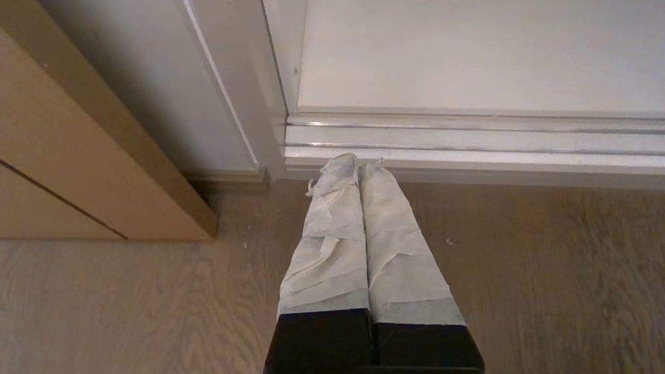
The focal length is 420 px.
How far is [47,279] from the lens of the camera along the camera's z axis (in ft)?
2.414

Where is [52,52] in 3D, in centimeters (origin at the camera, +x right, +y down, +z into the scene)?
(-22.3, -10.7, 32.2)

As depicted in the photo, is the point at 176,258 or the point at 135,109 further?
the point at 176,258

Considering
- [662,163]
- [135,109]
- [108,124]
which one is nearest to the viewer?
[108,124]

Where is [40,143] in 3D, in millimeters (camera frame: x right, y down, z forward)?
(-301, -45, 417)

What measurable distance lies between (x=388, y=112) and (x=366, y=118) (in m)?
0.042

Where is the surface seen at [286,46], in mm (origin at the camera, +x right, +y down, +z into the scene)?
(-74, -225, 669)

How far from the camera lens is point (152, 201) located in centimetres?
56.3

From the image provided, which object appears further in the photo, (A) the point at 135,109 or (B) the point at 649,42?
(B) the point at 649,42

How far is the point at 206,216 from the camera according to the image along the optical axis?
69.8 cm

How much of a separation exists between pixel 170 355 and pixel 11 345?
0.286 metres

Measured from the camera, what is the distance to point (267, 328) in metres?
0.695

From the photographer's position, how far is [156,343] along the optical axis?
689 mm

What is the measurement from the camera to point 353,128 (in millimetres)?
771

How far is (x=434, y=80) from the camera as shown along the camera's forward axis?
2.622ft

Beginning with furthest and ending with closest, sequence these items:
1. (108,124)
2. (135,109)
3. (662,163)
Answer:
(662,163), (135,109), (108,124)

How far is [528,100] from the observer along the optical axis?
77.6 cm

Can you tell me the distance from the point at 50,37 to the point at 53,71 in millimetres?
26

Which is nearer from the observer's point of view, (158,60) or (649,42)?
(158,60)

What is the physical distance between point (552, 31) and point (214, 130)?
2.246ft

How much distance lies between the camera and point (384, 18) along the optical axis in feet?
2.838

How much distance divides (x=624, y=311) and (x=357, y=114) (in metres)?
0.556

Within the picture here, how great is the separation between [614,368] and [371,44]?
697mm
